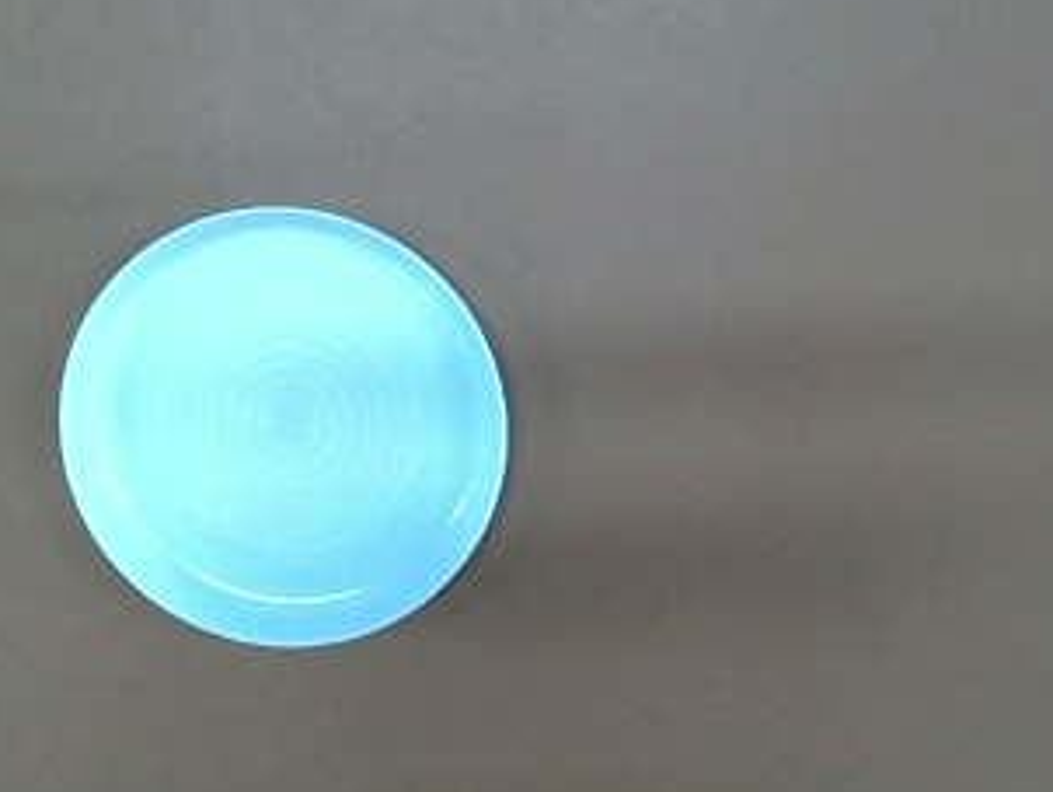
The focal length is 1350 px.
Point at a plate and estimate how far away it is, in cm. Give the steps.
Position in the image: (284, 392)
Opposite edges: (126, 269), (441, 585)
Size in the image = sqrt((441 - 126)**2 + (585 - 269)**2) = 446 px
True size ~ 18.7 cm
Distance = focal length * true size / size in the image = 1350 * 18.7 / 446 = 56.6 cm
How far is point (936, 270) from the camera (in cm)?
55.0
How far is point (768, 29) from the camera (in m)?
0.535
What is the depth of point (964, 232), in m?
0.547
